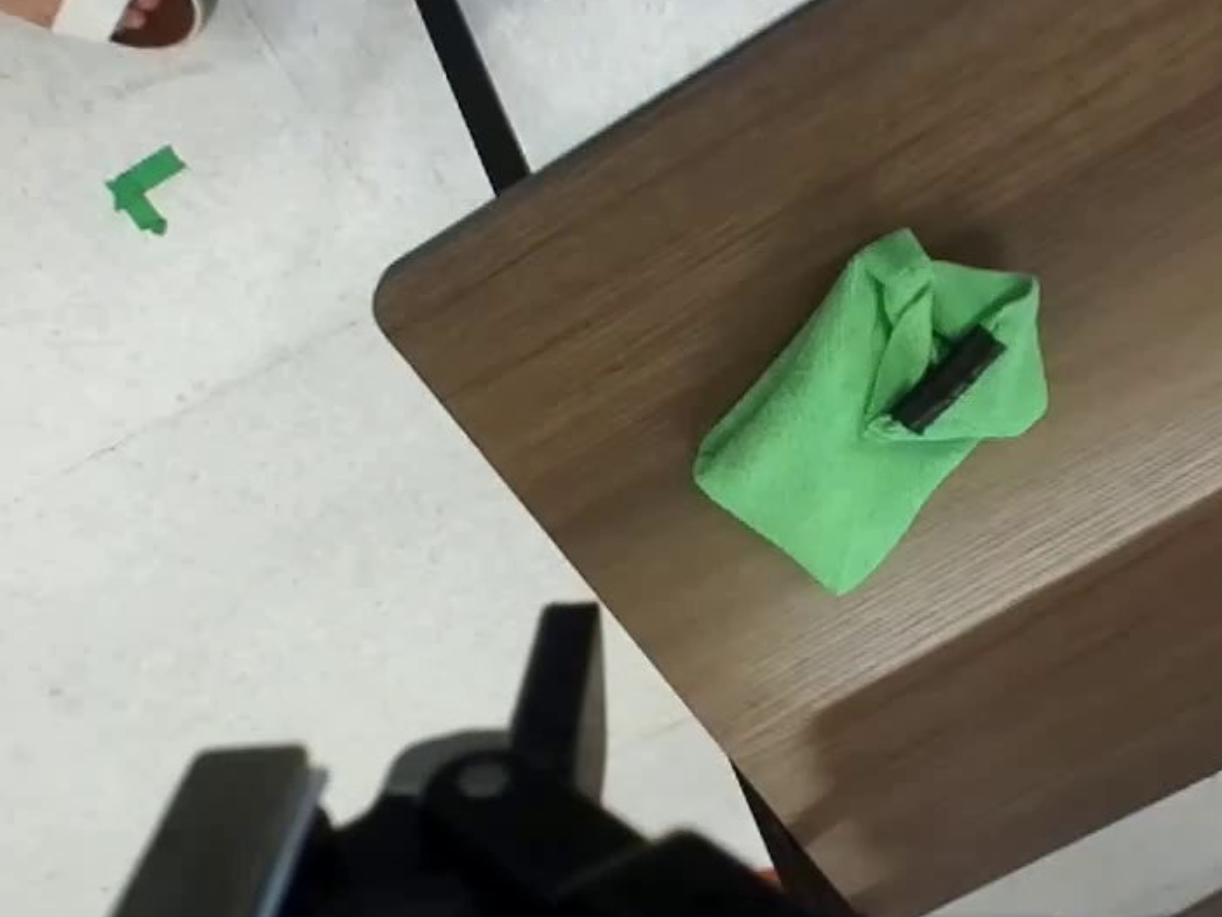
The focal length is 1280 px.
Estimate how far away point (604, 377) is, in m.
0.539
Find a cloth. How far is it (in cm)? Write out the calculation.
Position in the image: (813, 466)
Edges: (775, 545), (1001, 272)
Span in the image = sqrt((1001 - 775)**2 + (545 - 272)**2) = 354 px
Physical span ~ 15.3 cm
Distance from the camera = focal length * physical span / span in the image = 1280 * 15.3 / 354 = 55.3 cm
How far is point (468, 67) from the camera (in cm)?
105.2
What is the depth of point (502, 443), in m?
0.551
